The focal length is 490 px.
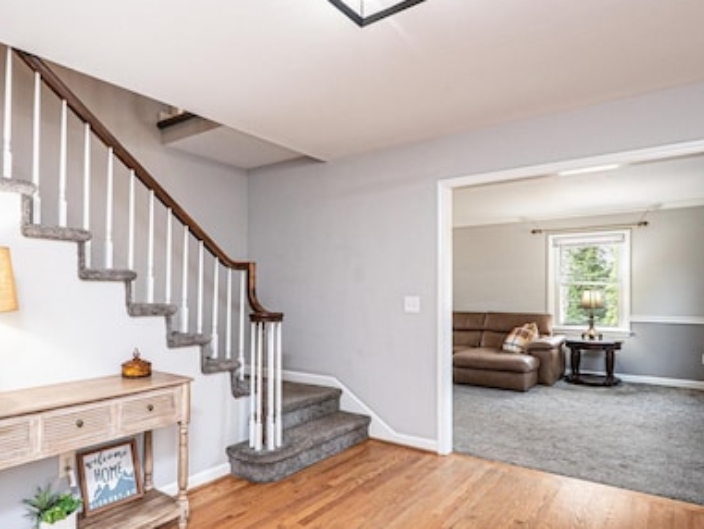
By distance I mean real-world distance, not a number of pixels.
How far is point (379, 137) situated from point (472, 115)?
696mm

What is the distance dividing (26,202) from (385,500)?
248 cm

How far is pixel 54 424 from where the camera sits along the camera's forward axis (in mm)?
1877

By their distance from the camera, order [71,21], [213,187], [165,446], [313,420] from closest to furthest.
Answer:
[71,21] < [165,446] < [313,420] < [213,187]

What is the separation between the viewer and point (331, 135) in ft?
12.1

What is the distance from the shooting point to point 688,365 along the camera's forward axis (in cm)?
649

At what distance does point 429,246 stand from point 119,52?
242 centimetres

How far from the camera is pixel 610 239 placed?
7.12 m

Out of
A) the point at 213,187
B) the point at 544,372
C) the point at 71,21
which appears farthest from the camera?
the point at 544,372

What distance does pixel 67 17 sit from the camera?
204 centimetres

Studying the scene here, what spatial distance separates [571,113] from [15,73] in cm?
364

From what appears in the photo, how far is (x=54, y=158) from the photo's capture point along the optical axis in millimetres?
3292

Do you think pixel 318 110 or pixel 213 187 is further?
pixel 213 187

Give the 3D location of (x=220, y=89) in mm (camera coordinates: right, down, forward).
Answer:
(-761, -987, 2811)

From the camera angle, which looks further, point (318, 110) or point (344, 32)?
point (318, 110)

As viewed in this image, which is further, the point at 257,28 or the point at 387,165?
the point at 387,165

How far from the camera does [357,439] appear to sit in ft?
12.8

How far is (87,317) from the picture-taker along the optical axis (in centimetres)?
242

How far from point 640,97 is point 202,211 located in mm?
3379

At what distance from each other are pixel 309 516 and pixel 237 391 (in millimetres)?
981

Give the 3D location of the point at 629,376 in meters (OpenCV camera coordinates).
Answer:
(3.62, 1.50, 6.87)

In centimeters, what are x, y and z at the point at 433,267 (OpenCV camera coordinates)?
(59, 3, 380)

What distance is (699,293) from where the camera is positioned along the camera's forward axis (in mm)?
6535
